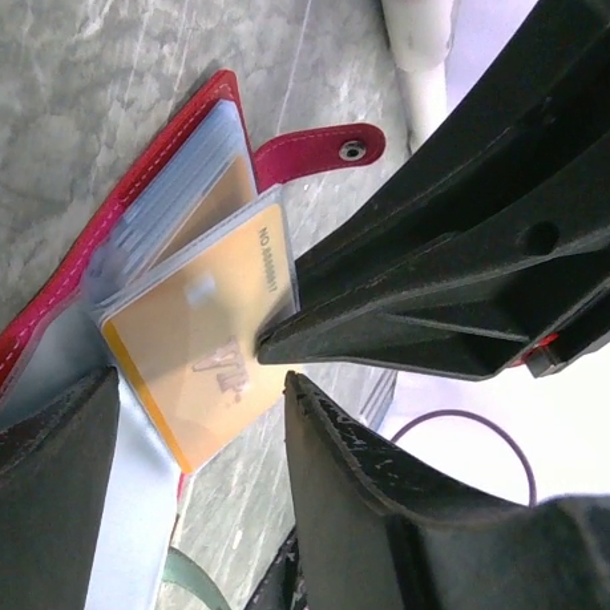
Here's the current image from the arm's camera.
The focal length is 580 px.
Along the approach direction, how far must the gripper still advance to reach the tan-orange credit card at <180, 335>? Roughly 0.9 cm ahead of the tips.
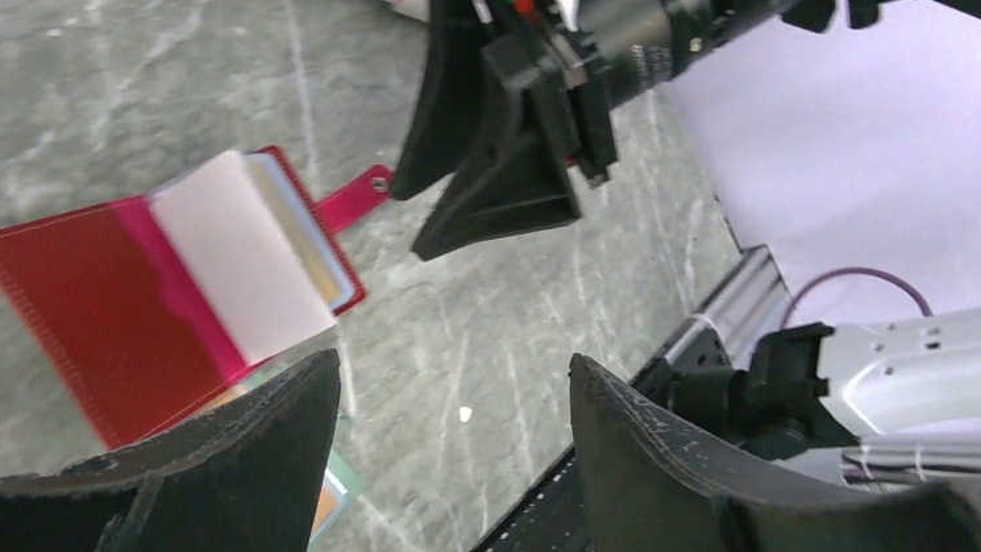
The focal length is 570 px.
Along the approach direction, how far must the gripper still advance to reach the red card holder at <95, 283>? Roughly 7.9 cm ahead of the tips.
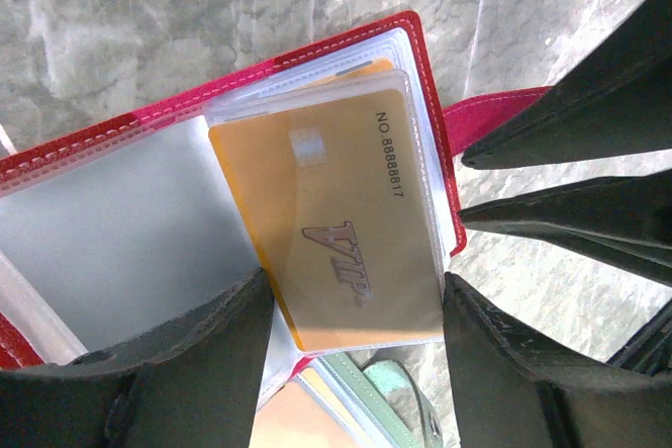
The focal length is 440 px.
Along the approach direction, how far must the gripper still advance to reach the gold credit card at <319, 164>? Roughly 0.9 cm ahead of the tips.
